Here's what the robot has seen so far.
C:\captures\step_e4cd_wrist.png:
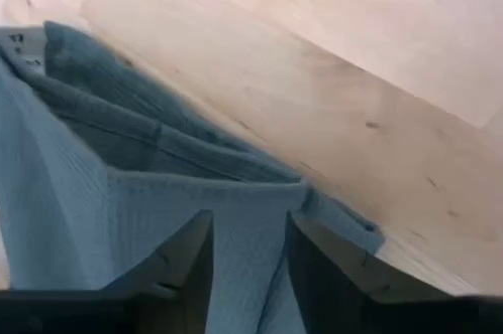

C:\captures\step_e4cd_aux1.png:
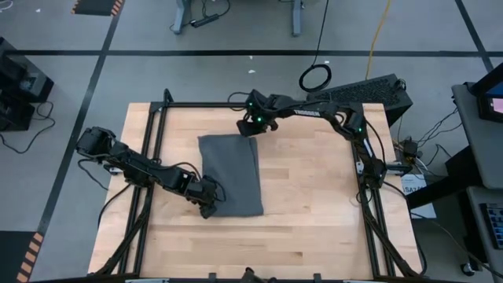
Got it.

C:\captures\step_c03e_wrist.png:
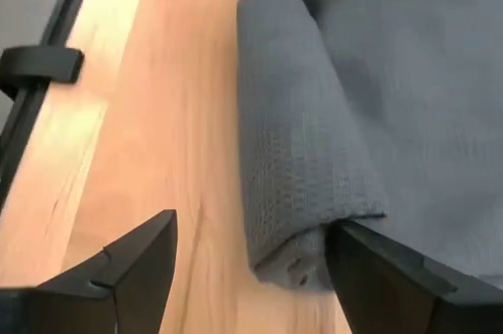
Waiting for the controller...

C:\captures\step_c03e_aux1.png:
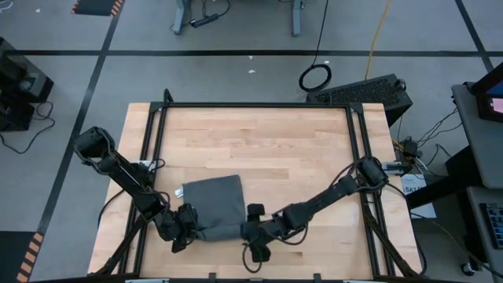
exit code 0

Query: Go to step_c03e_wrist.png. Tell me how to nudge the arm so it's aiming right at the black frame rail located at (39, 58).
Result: To center the black frame rail located at (39, 58) on the tool axis, the gripper moves 0.131 m to the left and 0.048 m up.
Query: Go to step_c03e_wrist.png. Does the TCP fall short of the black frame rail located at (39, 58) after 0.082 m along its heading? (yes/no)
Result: yes
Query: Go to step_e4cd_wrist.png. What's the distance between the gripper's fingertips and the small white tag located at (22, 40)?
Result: Measured from the fingertips, the small white tag located at (22, 40) is 0.192 m away.
